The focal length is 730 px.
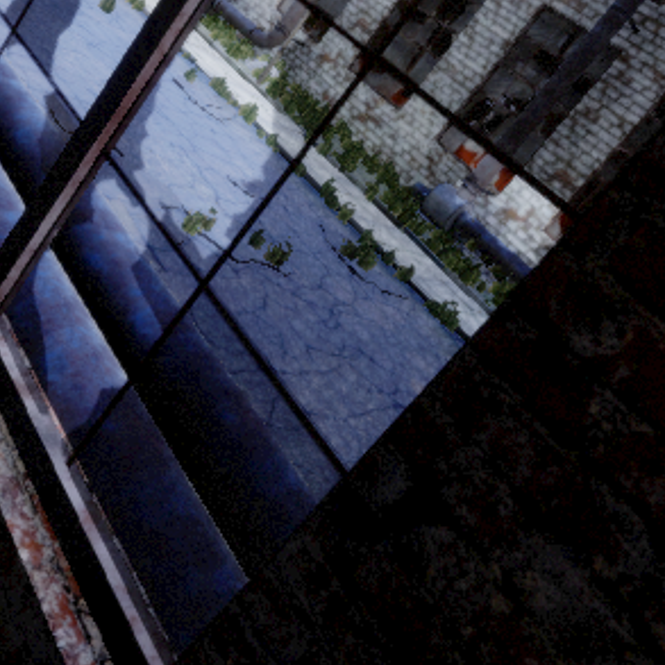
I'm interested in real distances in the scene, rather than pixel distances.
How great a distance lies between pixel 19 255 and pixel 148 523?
1.51 m

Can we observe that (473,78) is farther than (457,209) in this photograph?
Yes

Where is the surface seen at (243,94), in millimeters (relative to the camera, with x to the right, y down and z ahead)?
(-2397, -6428, 18606)

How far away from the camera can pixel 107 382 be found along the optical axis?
3.59 metres

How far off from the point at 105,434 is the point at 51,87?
812cm

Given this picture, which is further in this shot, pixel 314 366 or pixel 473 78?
pixel 473 78

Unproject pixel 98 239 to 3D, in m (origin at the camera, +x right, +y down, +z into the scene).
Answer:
(-1.57, -0.63, 4.72)

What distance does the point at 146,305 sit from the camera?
14.7ft

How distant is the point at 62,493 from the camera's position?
1931mm

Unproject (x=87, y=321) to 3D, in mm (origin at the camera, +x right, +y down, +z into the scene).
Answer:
(-1325, -75, 3856)

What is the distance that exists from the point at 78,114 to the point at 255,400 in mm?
5319

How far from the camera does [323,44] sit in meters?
24.8

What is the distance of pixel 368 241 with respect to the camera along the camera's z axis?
564 inches

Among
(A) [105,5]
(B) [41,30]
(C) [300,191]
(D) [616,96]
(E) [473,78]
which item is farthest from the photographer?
(E) [473,78]

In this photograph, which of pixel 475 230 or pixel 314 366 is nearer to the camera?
pixel 314 366

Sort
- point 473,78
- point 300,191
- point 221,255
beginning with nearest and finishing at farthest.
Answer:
point 221,255, point 300,191, point 473,78

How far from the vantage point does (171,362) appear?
14.1 ft

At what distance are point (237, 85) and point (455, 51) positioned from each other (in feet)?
24.8

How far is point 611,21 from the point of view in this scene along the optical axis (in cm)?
1860

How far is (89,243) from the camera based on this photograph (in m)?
4.70

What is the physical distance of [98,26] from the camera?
14275mm

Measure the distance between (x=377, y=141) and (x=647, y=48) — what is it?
27.3ft

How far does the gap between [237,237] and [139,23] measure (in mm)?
10291
